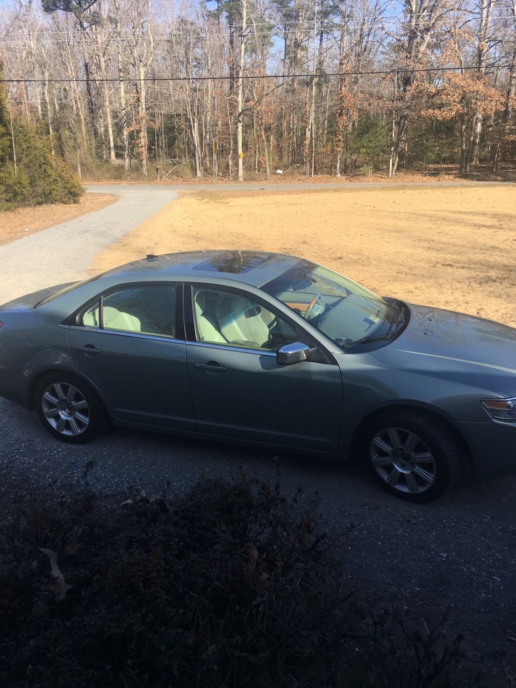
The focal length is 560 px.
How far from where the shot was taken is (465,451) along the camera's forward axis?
3.63 meters

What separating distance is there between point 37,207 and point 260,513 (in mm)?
23395

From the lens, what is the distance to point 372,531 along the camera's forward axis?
11.5 feet

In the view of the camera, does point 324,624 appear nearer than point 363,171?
Yes

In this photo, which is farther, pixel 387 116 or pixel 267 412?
pixel 387 116

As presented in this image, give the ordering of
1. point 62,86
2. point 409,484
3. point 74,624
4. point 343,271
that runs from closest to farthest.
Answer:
point 74,624
point 409,484
point 343,271
point 62,86

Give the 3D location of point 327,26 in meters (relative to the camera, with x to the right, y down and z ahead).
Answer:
(6.21, -28.61, 50.28)

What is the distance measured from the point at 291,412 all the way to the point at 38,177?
2290 cm

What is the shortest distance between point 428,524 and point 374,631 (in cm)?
154

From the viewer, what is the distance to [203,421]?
4246 mm

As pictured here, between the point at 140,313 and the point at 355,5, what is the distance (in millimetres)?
54555

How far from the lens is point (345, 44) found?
48.4m

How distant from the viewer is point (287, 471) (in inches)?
166

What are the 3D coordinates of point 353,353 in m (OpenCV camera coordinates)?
(0.66, 0.07, 3.88)

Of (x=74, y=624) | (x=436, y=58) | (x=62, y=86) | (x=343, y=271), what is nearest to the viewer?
(x=74, y=624)

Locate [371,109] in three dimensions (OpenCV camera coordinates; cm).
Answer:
(930, -1929, 4594)

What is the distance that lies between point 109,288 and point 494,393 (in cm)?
302

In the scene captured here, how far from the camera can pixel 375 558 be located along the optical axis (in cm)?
324

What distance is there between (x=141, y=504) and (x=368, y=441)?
5.83ft

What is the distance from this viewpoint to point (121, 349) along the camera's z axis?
4371 mm

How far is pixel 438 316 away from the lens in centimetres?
478

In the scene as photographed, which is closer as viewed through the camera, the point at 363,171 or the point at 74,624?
the point at 74,624

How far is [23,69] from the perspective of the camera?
56.2 metres
